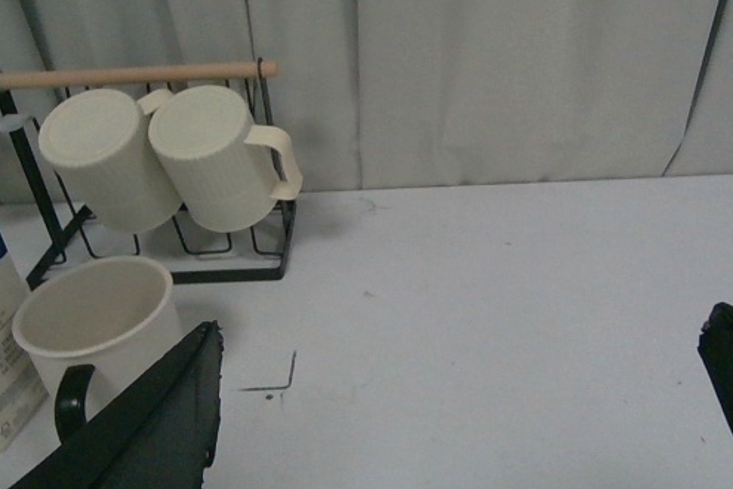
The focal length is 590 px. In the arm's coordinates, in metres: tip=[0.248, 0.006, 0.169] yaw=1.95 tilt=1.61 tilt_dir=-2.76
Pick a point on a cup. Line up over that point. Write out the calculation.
Cup: pixel (94, 319)
Spot straight below the gripper: below the picture
Gap right in the picture ≈ -0.225 m
Gap up in the picture ≈ 0.246 m
Picture right, in the arm's axes = (cos(yaw), sin(yaw)) = (cos(1.95), sin(1.95)) = (-0.370, 0.929)
Picture up, in the arm's axes = (-sin(yaw), cos(yaw)) = (-0.929, -0.370)
Move = gap right × picture right + gap up × picture up = -0.225 × (-0.370, 0.929) + 0.246 × (-0.929, -0.370) = (-0.145, -0.300) m
New position = tip + move = (0.248, 0.006) + (-0.145, -0.300) = (0.103, -0.294) m
Distance to move = √((-0.145)² + (-0.300)²) = 0.333 m
Lined up before the move (within 0.02 m)? 0.333 ≥ 0.02, so no
